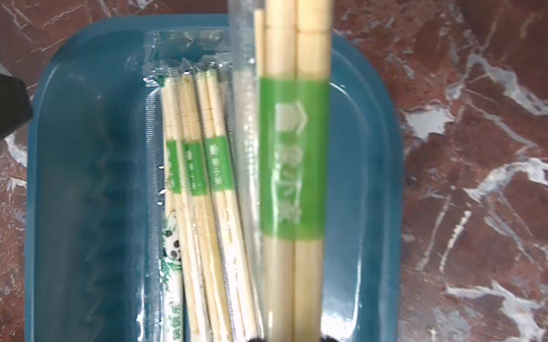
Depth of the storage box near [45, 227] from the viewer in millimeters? roughly 208 mm
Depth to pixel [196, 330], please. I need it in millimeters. roughly 244 mm
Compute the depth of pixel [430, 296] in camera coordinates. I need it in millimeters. roughly 212 mm
